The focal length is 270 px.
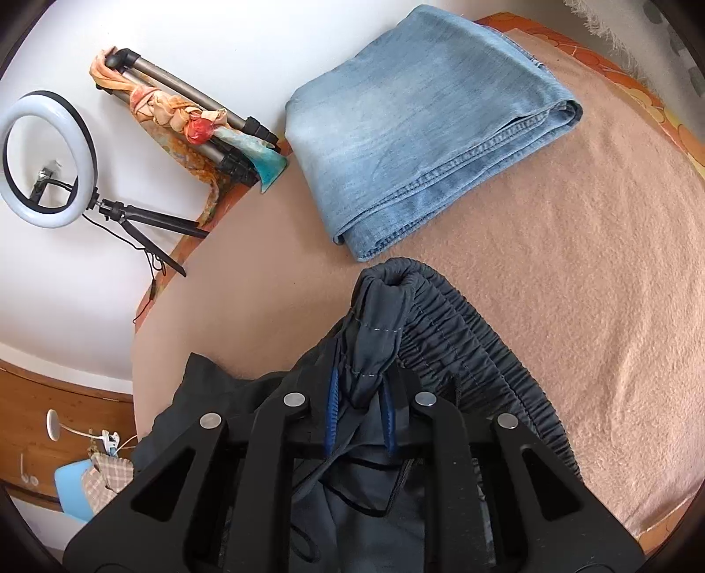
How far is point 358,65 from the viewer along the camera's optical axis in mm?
254

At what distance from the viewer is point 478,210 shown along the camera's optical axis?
0.18 metres

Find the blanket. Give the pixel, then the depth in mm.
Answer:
(573, 264), 136 mm

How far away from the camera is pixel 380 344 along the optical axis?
0.303ft

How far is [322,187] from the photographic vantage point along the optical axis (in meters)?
0.22

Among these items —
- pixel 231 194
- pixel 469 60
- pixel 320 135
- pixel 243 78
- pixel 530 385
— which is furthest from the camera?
pixel 231 194

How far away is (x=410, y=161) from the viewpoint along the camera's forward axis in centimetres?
18.6

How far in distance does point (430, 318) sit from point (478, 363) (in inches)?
1.59

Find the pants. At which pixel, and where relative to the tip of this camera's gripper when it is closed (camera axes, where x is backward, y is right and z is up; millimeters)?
(378,326), offset (37, 7, 21)

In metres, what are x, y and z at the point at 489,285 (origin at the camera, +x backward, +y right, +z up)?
(-0.165, 0.088, -0.004)

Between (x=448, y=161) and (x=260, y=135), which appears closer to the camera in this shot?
(x=448, y=161)

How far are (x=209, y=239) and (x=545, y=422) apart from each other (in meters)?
0.46

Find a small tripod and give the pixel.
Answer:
(112, 210)

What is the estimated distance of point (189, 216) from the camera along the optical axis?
0.46 metres

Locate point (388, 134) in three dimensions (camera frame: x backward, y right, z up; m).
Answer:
(-0.204, 0.028, 0.119)

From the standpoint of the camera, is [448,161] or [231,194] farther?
[231,194]

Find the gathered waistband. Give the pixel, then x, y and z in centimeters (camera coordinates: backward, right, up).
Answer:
(463, 326), at (-13.7, 5.8, -2.5)

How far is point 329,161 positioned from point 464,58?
158 mm

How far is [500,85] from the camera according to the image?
14.7cm

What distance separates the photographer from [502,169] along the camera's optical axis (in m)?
0.17

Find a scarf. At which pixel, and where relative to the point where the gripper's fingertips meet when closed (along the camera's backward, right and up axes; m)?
[185, 115], offset (-0.093, -0.190, 0.219)

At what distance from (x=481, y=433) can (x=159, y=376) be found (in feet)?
1.82
